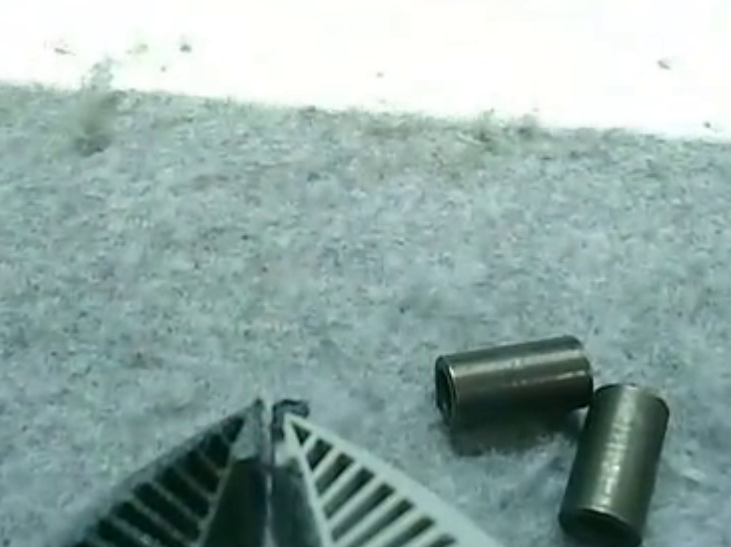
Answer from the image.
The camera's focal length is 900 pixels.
* **the sleeves at (512, 380) width across (cm):** 1.6
* **length of the sleeves at (512, 380) (cm):** 3.7
